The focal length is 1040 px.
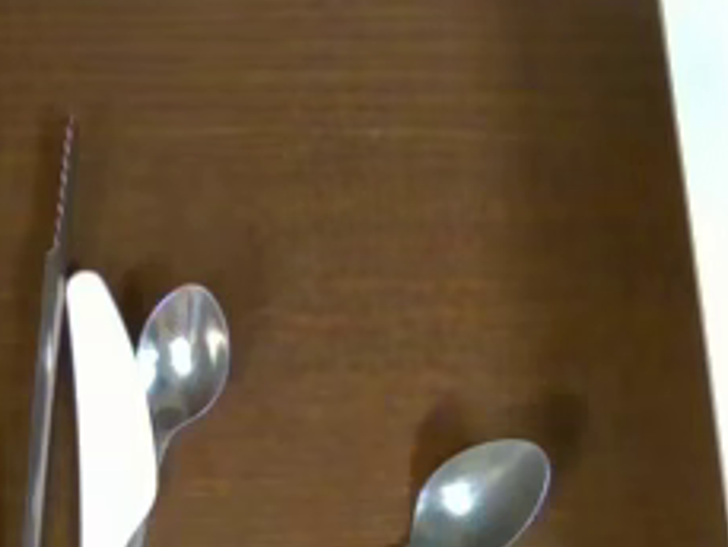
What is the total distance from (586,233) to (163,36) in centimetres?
14.9

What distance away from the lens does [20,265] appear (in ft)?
1.034

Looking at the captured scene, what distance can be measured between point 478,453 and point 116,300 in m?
0.118

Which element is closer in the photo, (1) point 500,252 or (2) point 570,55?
(1) point 500,252

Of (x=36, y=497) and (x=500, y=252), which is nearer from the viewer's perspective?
(x=36, y=497)

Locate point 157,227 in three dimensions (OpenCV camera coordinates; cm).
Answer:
(-6.5, -1.4, 31.9)

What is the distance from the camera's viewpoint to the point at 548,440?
11.74 inches

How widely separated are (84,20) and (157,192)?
0.067m

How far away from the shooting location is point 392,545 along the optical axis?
28.9 cm

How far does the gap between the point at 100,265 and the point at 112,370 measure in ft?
0.121

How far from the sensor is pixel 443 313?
0.310 m

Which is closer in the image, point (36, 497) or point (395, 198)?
point (36, 497)

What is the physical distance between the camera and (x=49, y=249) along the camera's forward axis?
12.38 inches

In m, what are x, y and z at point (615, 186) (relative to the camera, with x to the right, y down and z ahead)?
(0.075, -0.026, 0.322)

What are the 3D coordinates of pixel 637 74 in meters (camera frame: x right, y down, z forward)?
(0.084, -0.061, 0.334)

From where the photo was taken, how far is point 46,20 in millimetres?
343

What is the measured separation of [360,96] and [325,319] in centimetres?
7.4

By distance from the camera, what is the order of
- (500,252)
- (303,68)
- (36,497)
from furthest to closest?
(303,68), (500,252), (36,497)

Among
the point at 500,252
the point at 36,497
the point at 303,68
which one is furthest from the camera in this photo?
the point at 303,68

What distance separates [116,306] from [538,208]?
5.19 inches

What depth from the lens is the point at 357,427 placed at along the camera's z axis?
29.9 centimetres

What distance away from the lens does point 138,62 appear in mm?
337

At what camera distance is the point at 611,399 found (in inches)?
11.88
